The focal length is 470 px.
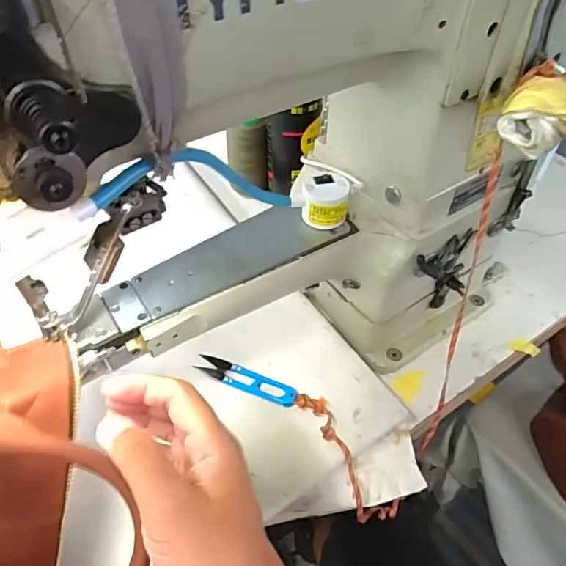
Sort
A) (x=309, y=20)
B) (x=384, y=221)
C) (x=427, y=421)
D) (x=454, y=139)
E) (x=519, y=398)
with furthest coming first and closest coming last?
(x=519, y=398) > (x=427, y=421) > (x=384, y=221) > (x=454, y=139) > (x=309, y=20)

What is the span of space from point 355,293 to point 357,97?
171mm

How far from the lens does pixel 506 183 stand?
39.7 cm

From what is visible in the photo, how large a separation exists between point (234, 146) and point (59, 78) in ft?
1.413

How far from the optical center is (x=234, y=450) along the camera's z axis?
26.5 centimetres

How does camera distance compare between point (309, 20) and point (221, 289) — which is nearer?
point (309, 20)

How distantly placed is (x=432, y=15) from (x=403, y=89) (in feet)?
0.191

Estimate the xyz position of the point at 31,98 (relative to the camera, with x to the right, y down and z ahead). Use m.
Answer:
(-0.089, -0.065, 0.165)

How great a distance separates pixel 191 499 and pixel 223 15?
22.2 centimetres

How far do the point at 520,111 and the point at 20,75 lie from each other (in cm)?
23.7

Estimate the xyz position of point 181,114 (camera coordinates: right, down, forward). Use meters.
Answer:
(-0.048, -0.079, 0.220)

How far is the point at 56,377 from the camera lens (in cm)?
27.8

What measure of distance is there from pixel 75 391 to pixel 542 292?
496mm

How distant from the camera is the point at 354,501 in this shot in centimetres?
38.5

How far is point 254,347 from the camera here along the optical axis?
45.8cm

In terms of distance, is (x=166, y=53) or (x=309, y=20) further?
(x=309, y=20)

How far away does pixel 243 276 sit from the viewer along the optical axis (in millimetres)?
345

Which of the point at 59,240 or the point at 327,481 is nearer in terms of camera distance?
the point at 59,240

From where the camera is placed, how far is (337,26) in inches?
9.09

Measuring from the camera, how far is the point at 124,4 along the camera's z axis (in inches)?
6.74

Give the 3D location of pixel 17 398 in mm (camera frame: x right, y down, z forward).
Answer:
(-148, 64, 260)

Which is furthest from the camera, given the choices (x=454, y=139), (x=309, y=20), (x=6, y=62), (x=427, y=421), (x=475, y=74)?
(x=427, y=421)

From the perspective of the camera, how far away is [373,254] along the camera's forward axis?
37.7cm
